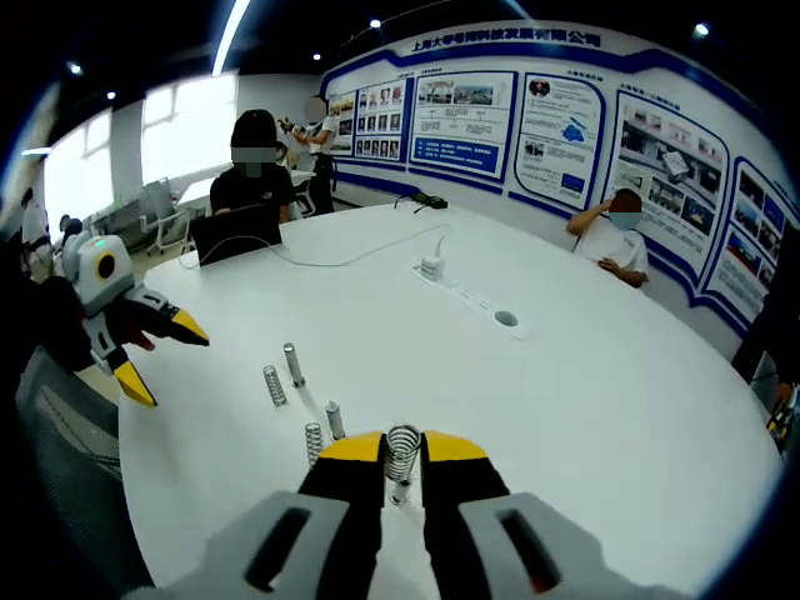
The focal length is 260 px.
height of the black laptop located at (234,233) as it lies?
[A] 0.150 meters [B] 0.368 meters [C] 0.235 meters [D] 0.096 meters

D

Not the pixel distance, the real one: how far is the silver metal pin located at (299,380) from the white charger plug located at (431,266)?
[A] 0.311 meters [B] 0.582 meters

A

